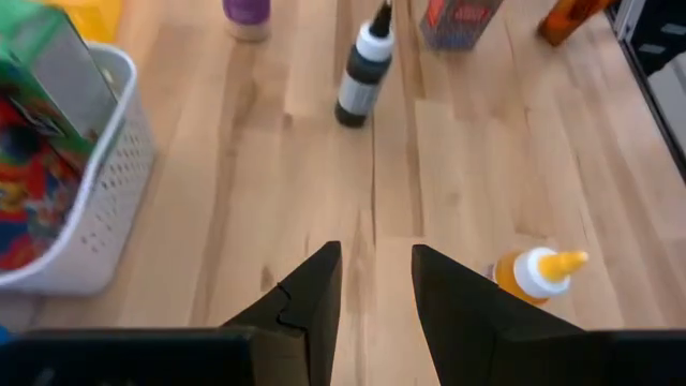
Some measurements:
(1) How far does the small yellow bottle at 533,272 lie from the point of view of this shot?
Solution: 0.194 m
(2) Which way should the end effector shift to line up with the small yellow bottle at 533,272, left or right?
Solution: Right
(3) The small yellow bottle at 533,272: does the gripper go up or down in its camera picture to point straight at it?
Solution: Down
